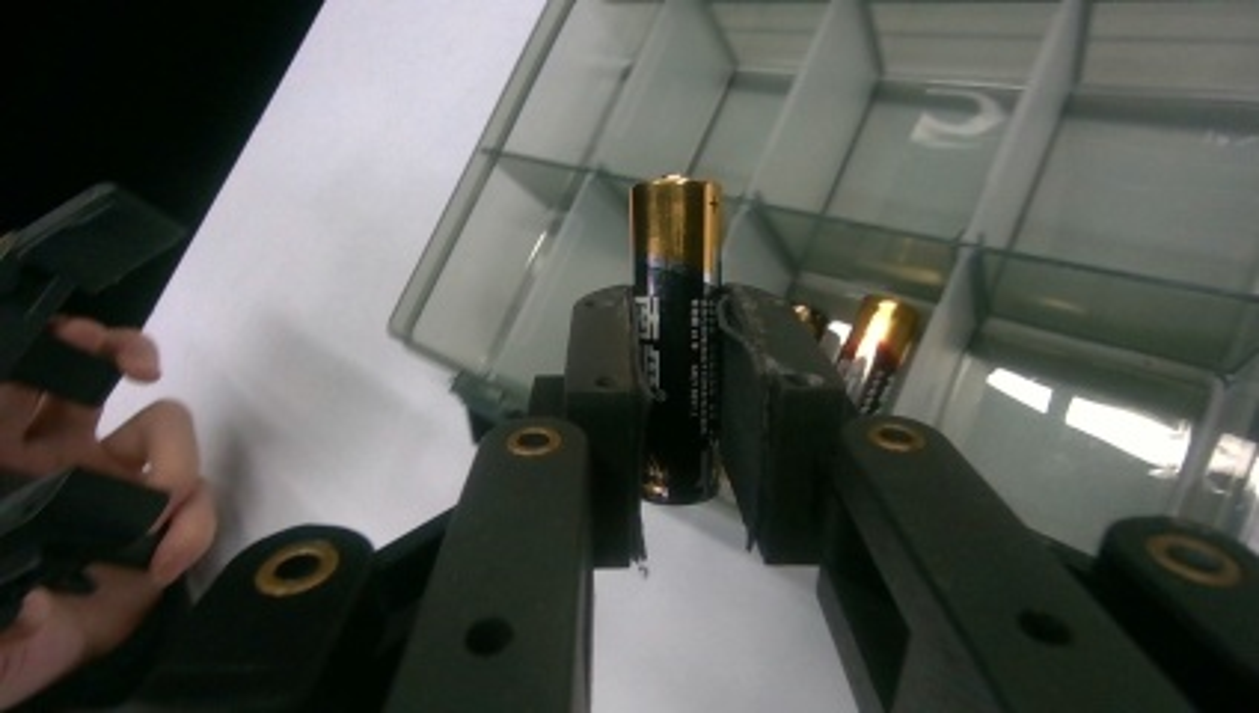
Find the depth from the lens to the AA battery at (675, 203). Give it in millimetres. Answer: Relative to the camera, the AA battery at (675, 203) sits at a depth of 82 mm.
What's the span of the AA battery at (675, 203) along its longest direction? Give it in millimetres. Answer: Measured along its longest side, the AA battery at (675, 203) is about 44 mm.
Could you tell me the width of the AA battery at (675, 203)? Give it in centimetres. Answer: The AA battery at (675, 203) measures 1.0 cm across.
